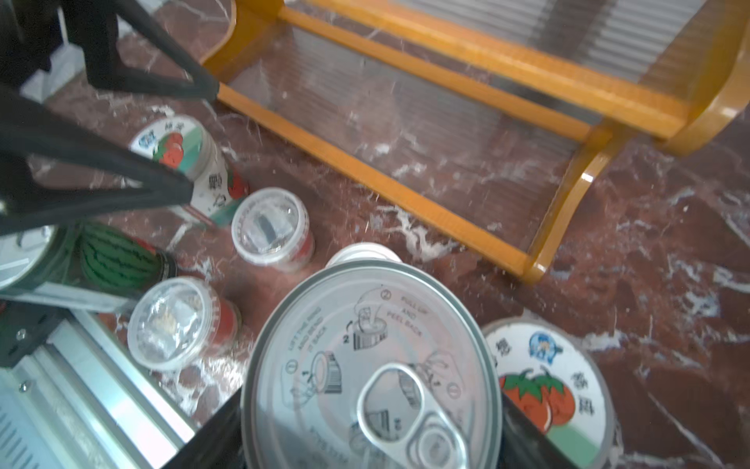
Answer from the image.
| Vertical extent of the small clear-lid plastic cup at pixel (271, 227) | 6.6 cm. |
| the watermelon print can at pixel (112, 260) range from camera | 23.1 cm. |
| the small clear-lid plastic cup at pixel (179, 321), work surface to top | 6.6 cm. |
